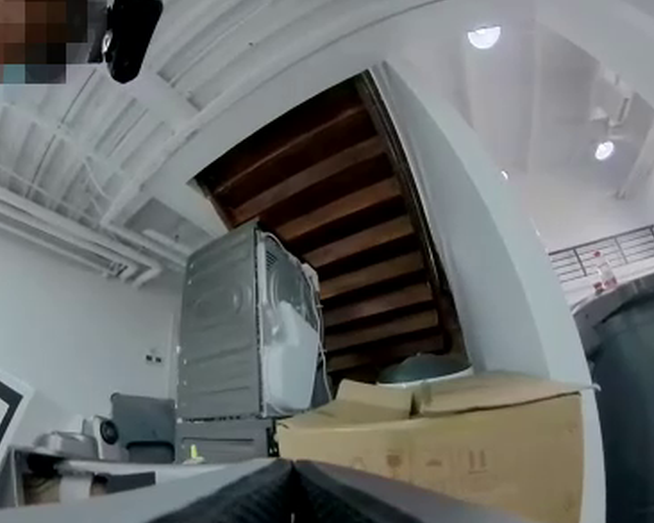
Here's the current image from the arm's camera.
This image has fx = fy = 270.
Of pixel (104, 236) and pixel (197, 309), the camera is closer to pixel (197, 309).
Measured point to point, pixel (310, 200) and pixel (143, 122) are 1.26 metres apart.
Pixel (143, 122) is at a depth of 1.55 metres.
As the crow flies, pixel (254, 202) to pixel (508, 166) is 6.93 metres.
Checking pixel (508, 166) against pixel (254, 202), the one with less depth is pixel (254, 202).
